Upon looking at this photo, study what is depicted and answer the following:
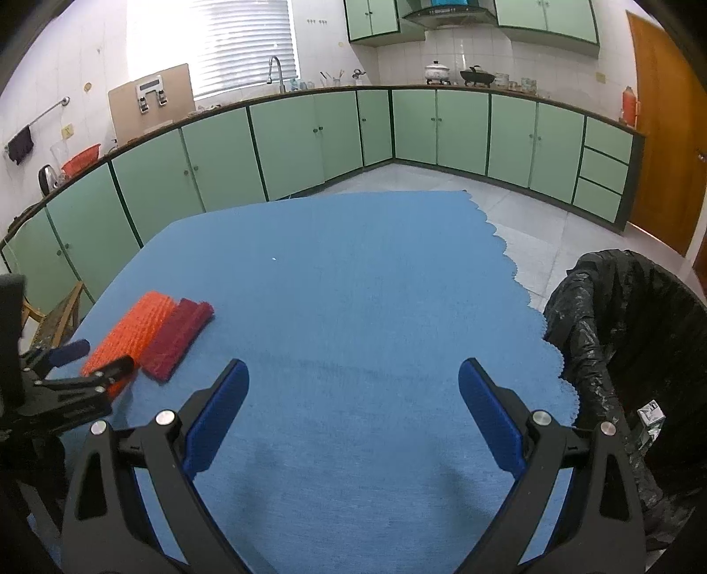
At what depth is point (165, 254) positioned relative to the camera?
1.134 ft

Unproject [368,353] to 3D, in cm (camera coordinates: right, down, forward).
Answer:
(1.0, 4.5, 18.3)

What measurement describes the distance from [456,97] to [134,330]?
7.403ft

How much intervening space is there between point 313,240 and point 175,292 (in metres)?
0.176

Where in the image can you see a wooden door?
(663,133)

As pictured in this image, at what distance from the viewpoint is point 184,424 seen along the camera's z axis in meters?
0.063

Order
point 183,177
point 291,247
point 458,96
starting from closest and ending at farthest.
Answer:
point 291,247, point 183,177, point 458,96

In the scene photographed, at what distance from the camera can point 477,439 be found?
125 millimetres

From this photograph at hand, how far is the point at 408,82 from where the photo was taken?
2.157 meters

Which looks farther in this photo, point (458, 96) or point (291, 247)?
point (458, 96)

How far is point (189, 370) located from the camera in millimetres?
180

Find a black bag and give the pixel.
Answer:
[618,336]

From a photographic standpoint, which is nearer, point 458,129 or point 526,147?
point 526,147

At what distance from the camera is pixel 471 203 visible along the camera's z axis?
0.346m

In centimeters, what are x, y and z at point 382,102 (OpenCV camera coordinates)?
(23.8, -160.4, 192.6)

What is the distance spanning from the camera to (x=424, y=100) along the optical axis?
1.769 metres

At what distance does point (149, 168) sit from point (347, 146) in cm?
144.0

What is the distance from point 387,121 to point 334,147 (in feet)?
2.175

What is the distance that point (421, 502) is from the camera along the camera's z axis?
0.339ft
